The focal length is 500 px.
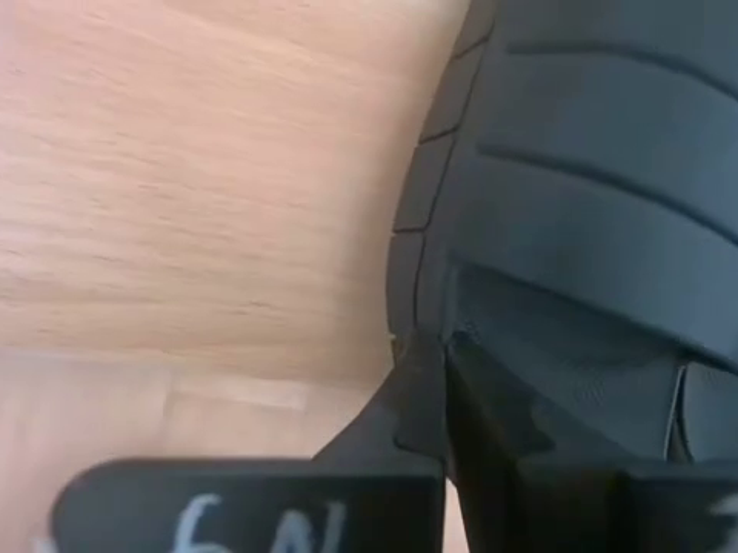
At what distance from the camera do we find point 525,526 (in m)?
0.054

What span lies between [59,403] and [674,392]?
0.619 ft

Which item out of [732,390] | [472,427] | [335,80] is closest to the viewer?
[472,427]

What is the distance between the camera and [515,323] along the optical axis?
13.3 cm

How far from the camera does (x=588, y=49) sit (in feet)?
0.380

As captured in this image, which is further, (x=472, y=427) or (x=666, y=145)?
(x=666, y=145)

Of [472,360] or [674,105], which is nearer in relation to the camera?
[472,360]

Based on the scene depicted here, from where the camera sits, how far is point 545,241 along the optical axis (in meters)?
0.121

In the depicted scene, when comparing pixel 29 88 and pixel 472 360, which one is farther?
pixel 29 88

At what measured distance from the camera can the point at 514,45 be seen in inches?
4.87

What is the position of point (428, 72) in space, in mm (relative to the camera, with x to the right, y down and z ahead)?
(17, -57, 138)

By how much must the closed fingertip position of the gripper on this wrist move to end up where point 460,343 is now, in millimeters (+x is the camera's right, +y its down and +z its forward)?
(4, -5, -14)

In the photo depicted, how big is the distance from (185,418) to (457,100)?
12.8cm

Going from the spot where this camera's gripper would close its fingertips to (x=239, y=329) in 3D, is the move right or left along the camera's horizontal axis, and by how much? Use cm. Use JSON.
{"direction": "left", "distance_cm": 4.5}

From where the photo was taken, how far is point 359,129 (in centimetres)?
13.3

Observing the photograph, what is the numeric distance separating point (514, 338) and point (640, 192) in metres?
0.048

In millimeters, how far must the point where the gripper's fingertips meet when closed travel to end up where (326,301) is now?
35

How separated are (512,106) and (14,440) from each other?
0.553ft

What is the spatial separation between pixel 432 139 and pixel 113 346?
0.096 metres

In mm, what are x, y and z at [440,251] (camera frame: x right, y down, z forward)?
(18, -7, 127)

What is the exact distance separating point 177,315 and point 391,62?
87 millimetres

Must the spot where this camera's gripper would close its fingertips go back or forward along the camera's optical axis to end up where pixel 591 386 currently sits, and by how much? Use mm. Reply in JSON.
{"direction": "forward", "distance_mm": 33}

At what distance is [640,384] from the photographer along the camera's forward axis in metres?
0.146

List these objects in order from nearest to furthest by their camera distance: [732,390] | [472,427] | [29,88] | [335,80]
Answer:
[472,427] < [29,88] < [335,80] < [732,390]

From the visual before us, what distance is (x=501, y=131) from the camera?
0.406 ft

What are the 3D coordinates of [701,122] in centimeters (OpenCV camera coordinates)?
(7.9, -3.6, 11.4)

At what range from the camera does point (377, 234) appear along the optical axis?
0.446ft
